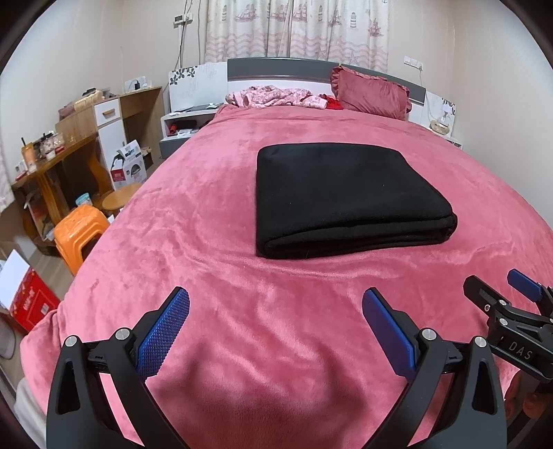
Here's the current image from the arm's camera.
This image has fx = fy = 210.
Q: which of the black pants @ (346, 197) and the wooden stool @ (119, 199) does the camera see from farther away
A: the wooden stool
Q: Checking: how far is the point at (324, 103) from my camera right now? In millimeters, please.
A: about 1238 millimeters
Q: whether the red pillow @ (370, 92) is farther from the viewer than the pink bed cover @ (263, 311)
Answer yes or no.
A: yes
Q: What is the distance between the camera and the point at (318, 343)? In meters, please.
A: about 0.164 meters
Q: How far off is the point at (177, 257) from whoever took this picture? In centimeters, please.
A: about 24.0 centimeters
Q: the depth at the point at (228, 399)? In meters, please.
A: about 0.121 meters
